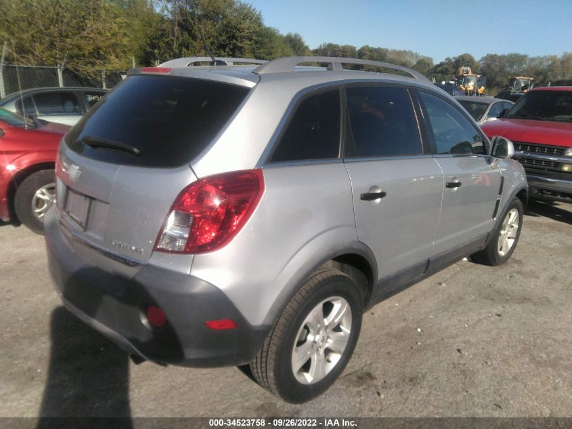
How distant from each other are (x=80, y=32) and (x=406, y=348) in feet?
60.4

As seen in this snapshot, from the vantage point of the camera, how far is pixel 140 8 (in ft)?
111

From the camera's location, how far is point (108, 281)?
2207 millimetres

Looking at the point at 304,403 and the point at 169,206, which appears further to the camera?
the point at 304,403

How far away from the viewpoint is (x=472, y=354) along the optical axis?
3.21 m

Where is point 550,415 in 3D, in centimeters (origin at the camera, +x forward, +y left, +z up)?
(263, -151, -115)

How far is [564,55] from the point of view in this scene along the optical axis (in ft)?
249

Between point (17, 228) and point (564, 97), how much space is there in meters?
8.08

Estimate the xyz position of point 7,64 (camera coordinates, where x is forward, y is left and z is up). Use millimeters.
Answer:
(14352, 8676, 4675)

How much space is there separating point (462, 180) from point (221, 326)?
7.68 ft

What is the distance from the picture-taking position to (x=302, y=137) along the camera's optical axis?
2.48m

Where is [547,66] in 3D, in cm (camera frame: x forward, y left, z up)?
(7812, -4436, 2511)

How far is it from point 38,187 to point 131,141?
296 cm

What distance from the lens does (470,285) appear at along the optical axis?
435 centimetres

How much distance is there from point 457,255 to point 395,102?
4.80ft

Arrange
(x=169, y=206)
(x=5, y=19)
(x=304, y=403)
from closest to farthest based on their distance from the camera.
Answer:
(x=169, y=206) < (x=304, y=403) < (x=5, y=19)

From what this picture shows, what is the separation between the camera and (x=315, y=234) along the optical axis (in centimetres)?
237

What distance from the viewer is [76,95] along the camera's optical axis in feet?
24.8

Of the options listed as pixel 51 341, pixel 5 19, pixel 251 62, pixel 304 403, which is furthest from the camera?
pixel 5 19

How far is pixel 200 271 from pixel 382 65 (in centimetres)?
230

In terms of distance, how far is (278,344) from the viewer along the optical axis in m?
2.30

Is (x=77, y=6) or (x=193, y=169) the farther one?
(x=77, y=6)

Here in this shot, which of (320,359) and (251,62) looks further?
(251,62)
